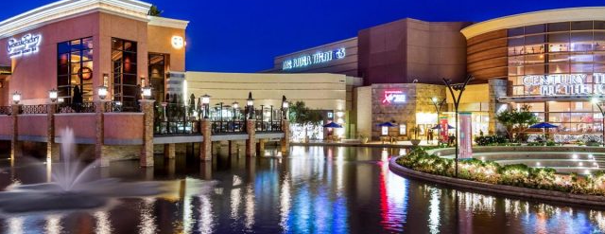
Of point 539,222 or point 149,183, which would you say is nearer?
point 539,222

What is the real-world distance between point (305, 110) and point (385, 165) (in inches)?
1023

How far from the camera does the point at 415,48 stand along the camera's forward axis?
57.5m

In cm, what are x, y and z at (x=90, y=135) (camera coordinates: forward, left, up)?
(2854, 1203, -107)

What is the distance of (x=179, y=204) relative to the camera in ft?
53.5

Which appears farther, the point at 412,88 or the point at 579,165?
the point at 412,88

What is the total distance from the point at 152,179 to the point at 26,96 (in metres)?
25.0

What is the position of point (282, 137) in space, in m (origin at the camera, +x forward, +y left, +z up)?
(39.43, 1.60, -1.65)

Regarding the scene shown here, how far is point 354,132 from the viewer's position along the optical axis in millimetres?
59759

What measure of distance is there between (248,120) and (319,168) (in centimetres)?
960

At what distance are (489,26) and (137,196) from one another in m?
45.2

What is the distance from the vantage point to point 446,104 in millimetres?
56016

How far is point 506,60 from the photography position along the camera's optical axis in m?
51.3

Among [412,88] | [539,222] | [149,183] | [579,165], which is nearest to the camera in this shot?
[539,222]

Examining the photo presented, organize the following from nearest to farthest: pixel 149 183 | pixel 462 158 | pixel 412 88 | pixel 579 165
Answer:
1. pixel 149 183
2. pixel 462 158
3. pixel 579 165
4. pixel 412 88

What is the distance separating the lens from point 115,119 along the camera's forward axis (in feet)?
89.6

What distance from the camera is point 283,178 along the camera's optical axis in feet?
75.7

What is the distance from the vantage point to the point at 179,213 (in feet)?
48.3

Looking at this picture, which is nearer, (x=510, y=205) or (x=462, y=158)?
(x=510, y=205)

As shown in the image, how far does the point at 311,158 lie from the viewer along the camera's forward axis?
34154 millimetres

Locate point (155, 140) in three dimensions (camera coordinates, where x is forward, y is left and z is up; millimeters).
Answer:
(28265, 8279, -1334)

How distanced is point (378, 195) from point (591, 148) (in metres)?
22.2

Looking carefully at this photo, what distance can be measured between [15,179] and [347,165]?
56.1 ft
